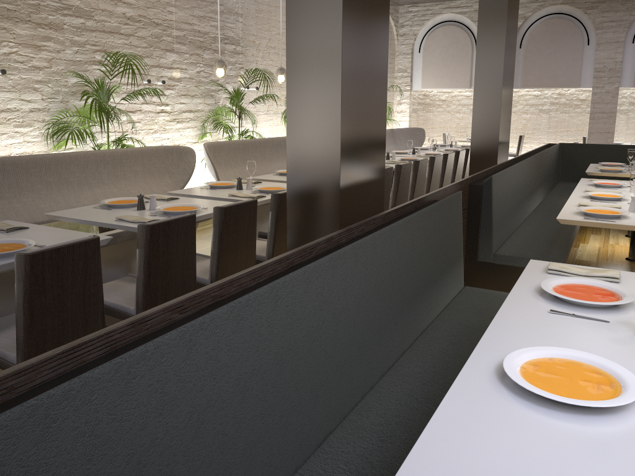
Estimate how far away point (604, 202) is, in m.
4.223
